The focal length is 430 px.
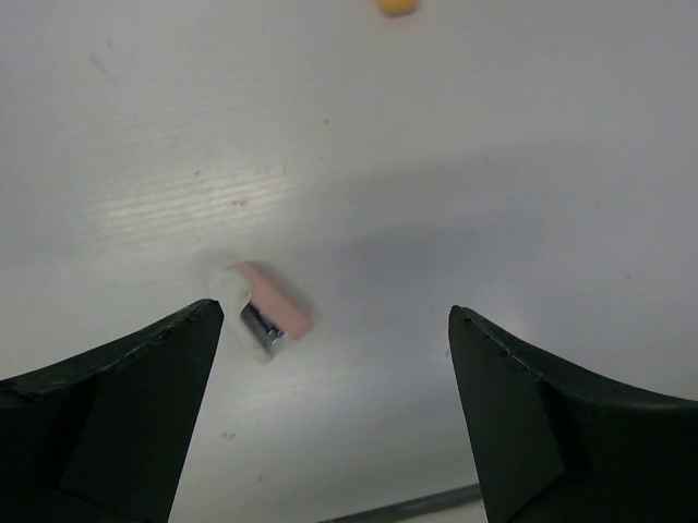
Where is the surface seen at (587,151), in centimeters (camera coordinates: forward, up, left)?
(29.5, 7.9, -16.5)

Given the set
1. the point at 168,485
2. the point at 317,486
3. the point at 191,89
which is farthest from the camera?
the point at 317,486

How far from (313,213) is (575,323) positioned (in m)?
0.21

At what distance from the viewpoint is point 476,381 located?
11.6 centimetres

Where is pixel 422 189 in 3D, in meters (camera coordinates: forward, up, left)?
(0.286, 0.051, -0.049)

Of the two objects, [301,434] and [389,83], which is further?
[301,434]

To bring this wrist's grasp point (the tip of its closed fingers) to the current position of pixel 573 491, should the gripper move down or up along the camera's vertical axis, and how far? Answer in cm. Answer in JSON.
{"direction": "down", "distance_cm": 2.0}

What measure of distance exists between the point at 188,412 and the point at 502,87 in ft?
0.89

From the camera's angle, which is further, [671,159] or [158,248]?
[671,159]

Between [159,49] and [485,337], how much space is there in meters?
0.26

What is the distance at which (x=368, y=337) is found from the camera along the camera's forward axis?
0.30m

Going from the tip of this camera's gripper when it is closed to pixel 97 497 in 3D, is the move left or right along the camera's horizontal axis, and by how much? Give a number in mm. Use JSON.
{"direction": "left", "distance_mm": 42}

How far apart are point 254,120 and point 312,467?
0.794ft

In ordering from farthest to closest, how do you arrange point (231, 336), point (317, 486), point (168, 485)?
1. point (317, 486)
2. point (231, 336)
3. point (168, 485)

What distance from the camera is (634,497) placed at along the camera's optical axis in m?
0.06

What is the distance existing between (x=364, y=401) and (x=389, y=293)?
0.261 ft

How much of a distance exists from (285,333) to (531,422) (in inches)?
8.06

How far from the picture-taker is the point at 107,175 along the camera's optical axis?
0.26m

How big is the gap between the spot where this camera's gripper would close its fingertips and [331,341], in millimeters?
149

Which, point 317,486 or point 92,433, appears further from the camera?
point 317,486

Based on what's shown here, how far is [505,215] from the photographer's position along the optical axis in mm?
295

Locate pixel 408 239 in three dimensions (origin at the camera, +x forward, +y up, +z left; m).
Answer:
(0.290, 0.018, -0.040)

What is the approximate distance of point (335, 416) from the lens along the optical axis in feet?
0.99

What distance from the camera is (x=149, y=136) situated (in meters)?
0.26

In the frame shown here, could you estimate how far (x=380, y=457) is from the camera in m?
0.31

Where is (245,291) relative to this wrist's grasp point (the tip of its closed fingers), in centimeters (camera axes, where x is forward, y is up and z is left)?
(10.8, 0.1, 5.6)

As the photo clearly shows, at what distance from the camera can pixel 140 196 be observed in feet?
0.88
